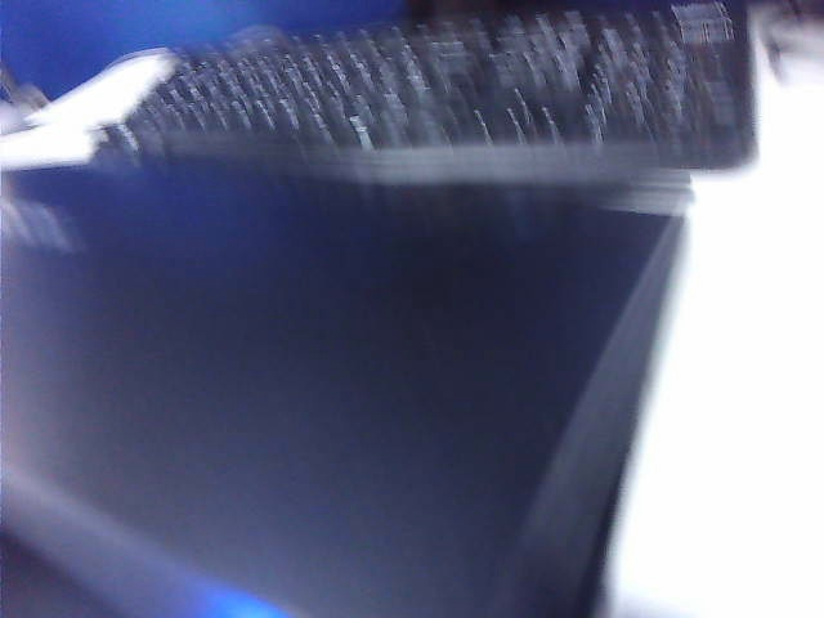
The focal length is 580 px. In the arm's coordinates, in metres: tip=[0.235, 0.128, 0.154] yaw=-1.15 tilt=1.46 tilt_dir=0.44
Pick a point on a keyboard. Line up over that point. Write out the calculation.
Keyboard: pixel (573, 63)
Going straight down, the gripper lands: below the picture
Offset right in the picture: about 0.092 m
Offset up in the picture: about 0.331 m
Picture right, in the arm's axes = (cos(yaw), sin(yaw)) = (cos(-1.15), sin(-1.15)) = (0.408, -0.913)
Picture up, in the arm's axes = (-sin(yaw), cos(yaw)) = (0.913, 0.408)
Move = offset right * picture right + offset up * picture up = 0.092 * (0.408, -0.913) + 0.331 * (0.913, 0.408) = (0.340, 0.051) m
Goal = tip + move = (0.235, 0.128) + (0.340, 0.051) = (0.575, 0.179) m
Distance to move = sqrt(0.340^2 + 0.051^2) = 0.344 m
Lined up before the move (within 0.02 m)? 0.344 >= 0.02, so no
